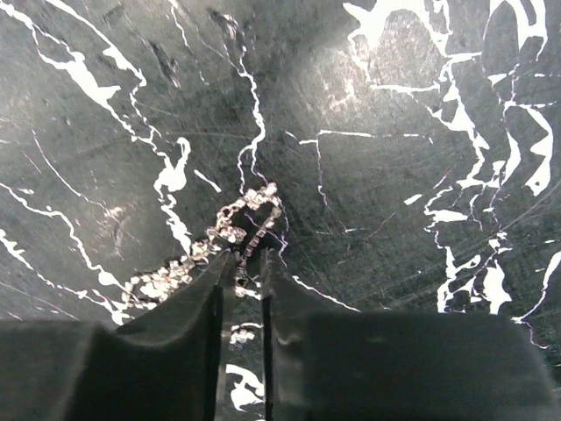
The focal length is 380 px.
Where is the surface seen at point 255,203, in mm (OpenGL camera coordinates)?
(-9, 3, -136)

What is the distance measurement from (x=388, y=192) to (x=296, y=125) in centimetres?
4.2

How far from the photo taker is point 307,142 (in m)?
0.13

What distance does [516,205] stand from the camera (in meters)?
0.14

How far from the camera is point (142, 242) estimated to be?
0.14 m

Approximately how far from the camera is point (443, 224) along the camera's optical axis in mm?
147

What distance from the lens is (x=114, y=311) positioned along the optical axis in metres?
0.16

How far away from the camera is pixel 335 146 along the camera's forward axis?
12.9 centimetres

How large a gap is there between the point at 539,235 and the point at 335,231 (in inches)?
3.16

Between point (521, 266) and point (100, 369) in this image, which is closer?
point (100, 369)

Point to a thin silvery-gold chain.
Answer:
[259,198]

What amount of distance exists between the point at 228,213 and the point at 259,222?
12mm

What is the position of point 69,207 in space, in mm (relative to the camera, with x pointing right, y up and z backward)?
(-77, 1, -136)

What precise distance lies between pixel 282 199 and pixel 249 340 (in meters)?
0.08

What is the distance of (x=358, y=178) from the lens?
13.5 centimetres

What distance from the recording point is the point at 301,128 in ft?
0.41

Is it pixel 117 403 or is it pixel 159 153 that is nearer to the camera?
pixel 117 403

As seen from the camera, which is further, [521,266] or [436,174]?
[521,266]
